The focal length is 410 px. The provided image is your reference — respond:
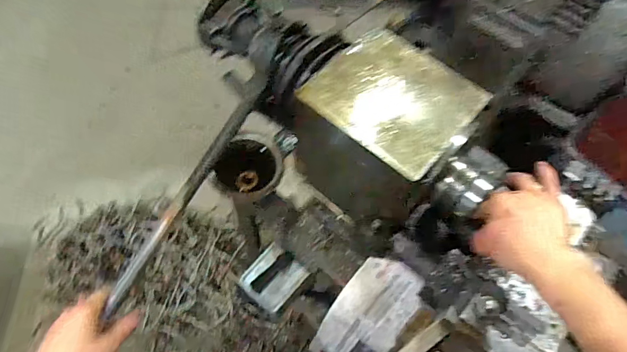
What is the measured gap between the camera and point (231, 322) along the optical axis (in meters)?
1.298

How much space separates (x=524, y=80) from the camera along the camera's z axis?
656mm

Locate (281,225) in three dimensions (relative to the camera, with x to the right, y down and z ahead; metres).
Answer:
(-0.057, 0.088, 0.736)

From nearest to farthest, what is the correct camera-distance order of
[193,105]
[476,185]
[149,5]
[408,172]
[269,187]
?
[408,172]
[476,185]
[269,187]
[149,5]
[193,105]

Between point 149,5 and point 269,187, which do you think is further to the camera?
point 149,5

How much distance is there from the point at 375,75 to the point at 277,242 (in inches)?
14.71

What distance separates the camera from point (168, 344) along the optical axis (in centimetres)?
128.4

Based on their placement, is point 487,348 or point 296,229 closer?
point 487,348

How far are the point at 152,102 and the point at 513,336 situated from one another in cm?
220.9

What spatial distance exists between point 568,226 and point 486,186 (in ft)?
0.672

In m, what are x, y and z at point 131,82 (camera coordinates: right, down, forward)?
(-0.968, -0.498, 2.171)

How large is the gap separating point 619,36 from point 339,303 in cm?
58.4

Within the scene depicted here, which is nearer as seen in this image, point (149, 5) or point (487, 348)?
point (487, 348)

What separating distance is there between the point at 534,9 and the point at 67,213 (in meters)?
1.582

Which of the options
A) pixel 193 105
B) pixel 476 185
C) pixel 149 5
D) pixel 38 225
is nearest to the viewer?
pixel 476 185

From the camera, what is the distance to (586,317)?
33.3 cm

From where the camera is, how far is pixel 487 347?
0.451m

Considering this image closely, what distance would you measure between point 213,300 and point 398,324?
2.734 ft

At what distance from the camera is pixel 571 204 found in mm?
592

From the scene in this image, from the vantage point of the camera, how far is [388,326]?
64.8 cm

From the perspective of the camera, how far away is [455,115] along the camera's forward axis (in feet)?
1.519

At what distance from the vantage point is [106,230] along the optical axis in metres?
1.327

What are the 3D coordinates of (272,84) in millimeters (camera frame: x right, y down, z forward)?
(-56, -126, 561)
